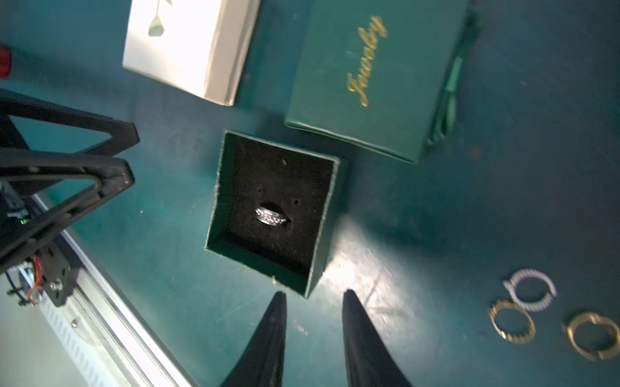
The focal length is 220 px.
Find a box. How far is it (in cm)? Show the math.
Location: (379, 67)
Opposite edges: (304, 47), (456, 85)
Apparent size = √((456 - 304)² + (85 - 47)²) = 157 px
Actual size ≈ 8.8 cm
Distance from the camera = focal length × actual size / apparent size = 220 × 8.8 / 157 = 12.3 cm
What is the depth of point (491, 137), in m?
0.121
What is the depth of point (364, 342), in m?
0.070
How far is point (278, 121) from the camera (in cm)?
16.7
